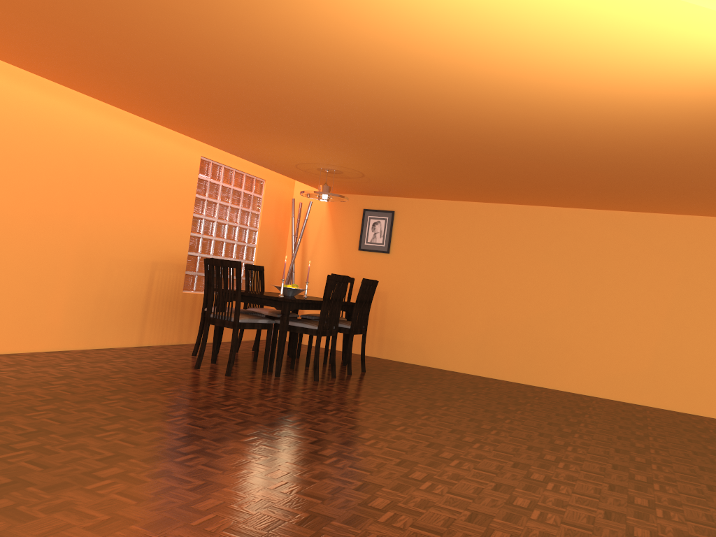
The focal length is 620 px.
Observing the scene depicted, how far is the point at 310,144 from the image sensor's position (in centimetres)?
453

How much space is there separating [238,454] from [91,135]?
2.99 metres

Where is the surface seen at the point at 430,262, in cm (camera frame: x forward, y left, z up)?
(639, -75, 6)

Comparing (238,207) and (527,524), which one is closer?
(527,524)

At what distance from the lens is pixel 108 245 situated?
4.75 metres

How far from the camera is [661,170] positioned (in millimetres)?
3981

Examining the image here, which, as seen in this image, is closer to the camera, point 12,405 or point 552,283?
point 12,405

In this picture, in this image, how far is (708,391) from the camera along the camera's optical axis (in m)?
5.29

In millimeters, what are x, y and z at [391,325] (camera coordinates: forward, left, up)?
(6518, -349, -599)

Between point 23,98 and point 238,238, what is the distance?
2.58m

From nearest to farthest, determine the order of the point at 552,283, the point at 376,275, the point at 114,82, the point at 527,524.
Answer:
1. the point at 527,524
2. the point at 114,82
3. the point at 552,283
4. the point at 376,275

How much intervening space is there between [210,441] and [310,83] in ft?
5.81

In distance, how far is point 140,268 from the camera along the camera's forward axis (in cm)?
508

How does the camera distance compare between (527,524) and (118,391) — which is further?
(118,391)

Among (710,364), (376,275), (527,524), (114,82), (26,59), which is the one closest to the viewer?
(527,524)

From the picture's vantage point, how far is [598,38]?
2.18 meters

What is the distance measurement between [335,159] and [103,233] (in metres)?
1.87

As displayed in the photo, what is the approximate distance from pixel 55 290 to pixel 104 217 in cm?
67

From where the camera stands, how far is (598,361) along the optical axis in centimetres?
567

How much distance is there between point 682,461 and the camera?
3.43 metres

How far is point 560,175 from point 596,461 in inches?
84.6

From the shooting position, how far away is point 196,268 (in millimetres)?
5734

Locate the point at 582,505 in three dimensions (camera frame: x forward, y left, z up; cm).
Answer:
(242, -88, -93)
